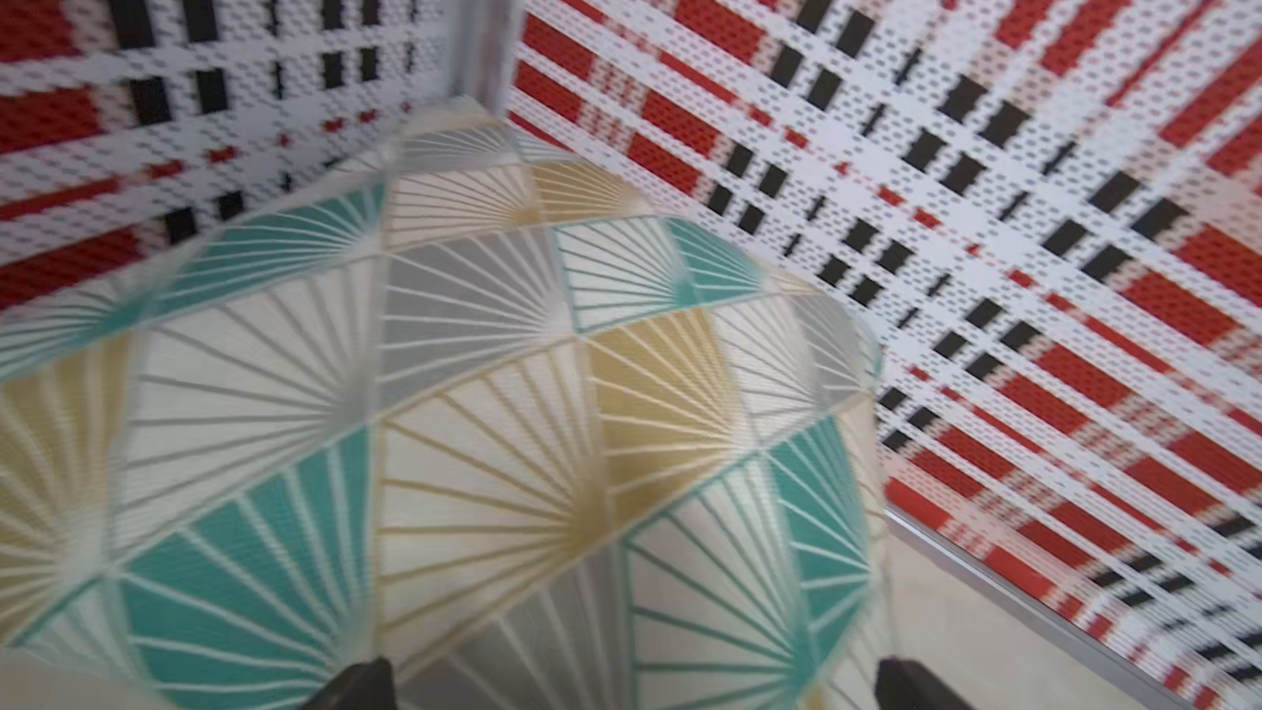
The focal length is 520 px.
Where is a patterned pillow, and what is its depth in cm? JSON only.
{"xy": [454, 423], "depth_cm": 16.5}
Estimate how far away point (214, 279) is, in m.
0.18
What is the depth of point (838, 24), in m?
0.34
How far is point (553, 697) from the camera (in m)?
0.14
